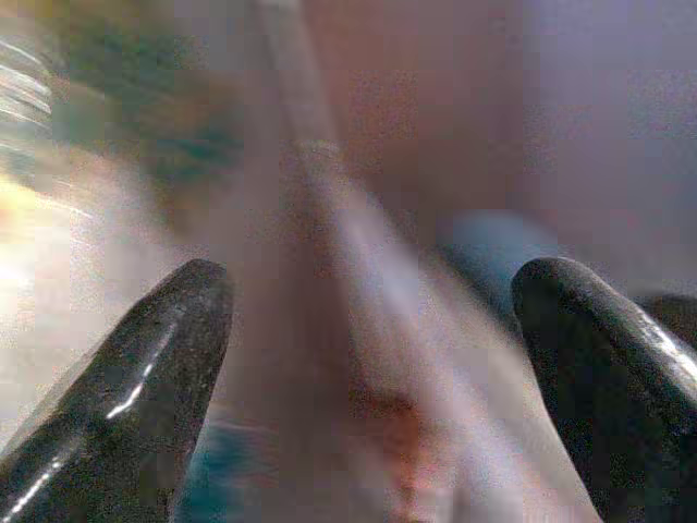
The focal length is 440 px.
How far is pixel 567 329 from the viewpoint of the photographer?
7.9 centimetres

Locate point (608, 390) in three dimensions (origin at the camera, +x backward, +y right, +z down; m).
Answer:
(-0.068, 0.041, 0.021)

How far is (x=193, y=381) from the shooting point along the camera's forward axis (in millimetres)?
71

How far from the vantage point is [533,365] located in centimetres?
9.5

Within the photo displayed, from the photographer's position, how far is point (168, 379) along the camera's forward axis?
0.210ft

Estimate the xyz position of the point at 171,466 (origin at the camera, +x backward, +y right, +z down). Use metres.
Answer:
(-0.068, -0.028, 0.033)

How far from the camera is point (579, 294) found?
77 mm

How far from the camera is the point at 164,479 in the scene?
0.067 meters

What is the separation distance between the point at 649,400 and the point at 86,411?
0.076 m

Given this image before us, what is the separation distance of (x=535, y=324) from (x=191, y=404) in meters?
0.069

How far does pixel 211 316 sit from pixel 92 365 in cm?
2.5

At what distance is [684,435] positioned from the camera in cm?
5.5

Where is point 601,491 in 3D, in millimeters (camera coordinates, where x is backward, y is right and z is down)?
(-72, 42, 39)

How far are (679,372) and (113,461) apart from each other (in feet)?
0.251

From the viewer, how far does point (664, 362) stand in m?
0.061

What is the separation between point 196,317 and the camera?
0.264 ft
